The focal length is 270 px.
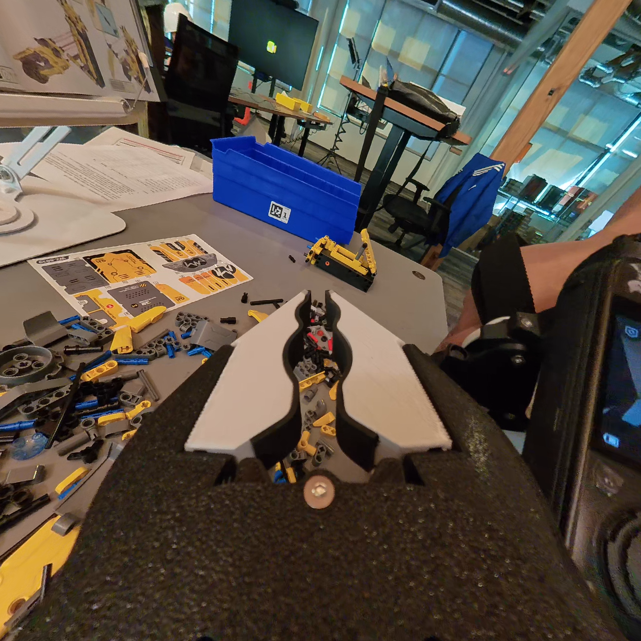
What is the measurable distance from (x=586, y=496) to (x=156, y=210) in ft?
1.754

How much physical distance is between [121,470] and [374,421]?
0.059 metres

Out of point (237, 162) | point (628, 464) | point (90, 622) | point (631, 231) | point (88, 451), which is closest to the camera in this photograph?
point (90, 622)

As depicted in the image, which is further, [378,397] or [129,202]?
[129,202]

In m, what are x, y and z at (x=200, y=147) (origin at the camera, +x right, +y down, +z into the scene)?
(-0.888, -1.278, 1.989)

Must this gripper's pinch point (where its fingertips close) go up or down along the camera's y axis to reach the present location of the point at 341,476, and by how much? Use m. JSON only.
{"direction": "down", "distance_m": 0.143}

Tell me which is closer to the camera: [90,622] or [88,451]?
[90,622]

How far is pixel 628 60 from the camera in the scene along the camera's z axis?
140.84 inches

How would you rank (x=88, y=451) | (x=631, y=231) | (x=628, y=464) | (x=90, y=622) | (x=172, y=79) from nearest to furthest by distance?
(x=90, y=622)
(x=628, y=464)
(x=631, y=231)
(x=88, y=451)
(x=172, y=79)

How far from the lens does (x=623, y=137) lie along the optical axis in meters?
4.339

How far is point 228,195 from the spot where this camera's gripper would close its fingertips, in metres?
0.464

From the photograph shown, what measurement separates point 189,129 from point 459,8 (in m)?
5.508

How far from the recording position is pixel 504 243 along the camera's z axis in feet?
0.522

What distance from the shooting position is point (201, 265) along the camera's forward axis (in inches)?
14.39

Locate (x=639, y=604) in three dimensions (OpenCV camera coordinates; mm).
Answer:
(71, 63, 60)

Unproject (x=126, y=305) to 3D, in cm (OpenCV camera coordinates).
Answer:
(-19.6, -1.5, 27.2)

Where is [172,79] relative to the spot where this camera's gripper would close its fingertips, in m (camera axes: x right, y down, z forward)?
(-0.842, -1.357, 1.377)

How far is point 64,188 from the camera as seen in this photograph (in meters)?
0.380

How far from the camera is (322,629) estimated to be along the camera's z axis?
37 millimetres

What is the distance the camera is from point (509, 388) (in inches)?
5.23

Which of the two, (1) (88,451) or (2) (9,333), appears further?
(2) (9,333)

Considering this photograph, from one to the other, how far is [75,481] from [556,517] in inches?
9.09

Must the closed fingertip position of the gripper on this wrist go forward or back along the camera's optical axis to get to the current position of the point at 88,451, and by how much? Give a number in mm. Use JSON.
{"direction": "forward", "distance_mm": 20}

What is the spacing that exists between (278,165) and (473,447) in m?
0.718

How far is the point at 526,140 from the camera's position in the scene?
215.3 cm

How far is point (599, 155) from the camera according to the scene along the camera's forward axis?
4.686m

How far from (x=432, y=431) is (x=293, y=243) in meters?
0.491
